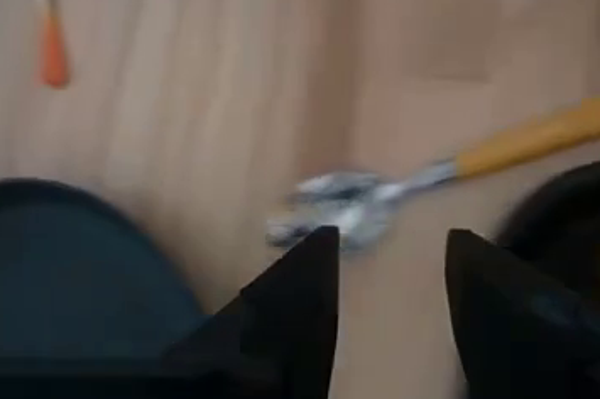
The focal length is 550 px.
Tell me the sideways distance I'd have to cover to line up with the orange handle seen at column 53, row 49. Tell me briefly.
Best guess: 19.3 cm left.

How much approach distance remains between the fingertips and the orange handle seen at column 53, row 49? Tell me briefly.
Roughly 23.7 cm ahead of the tips.

